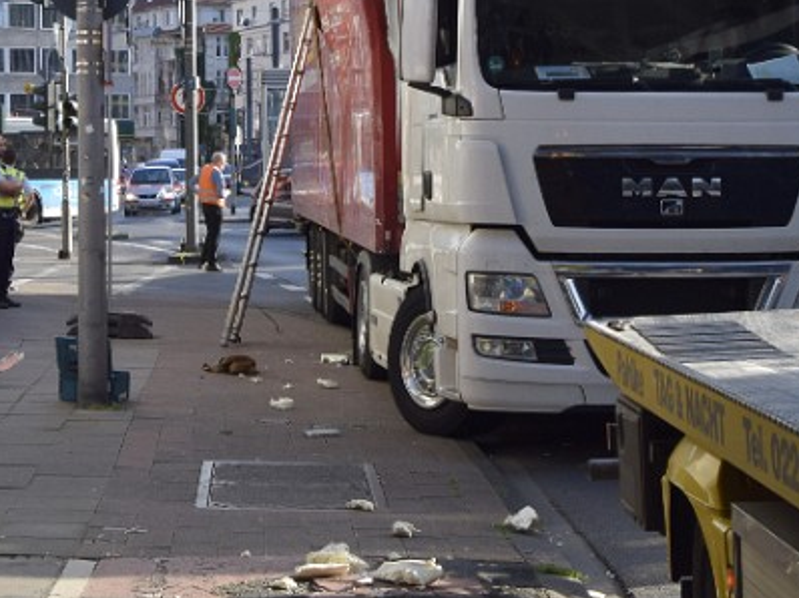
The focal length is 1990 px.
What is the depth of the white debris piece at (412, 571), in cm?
742.2
